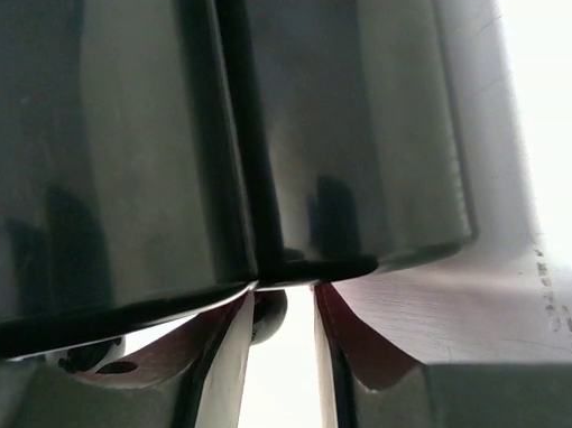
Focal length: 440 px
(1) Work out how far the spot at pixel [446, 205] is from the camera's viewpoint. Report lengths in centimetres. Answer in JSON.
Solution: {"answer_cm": 9}
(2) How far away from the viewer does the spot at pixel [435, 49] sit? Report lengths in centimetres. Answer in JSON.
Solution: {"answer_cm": 9}
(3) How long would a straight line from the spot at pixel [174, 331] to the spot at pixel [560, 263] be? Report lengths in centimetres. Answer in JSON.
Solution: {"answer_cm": 8}
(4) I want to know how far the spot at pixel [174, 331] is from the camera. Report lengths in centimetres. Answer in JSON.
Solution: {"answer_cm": 10}
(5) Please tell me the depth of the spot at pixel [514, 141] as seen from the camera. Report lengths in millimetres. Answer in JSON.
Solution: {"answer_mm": 96}
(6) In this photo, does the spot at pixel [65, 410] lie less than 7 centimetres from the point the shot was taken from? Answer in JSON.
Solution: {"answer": true}
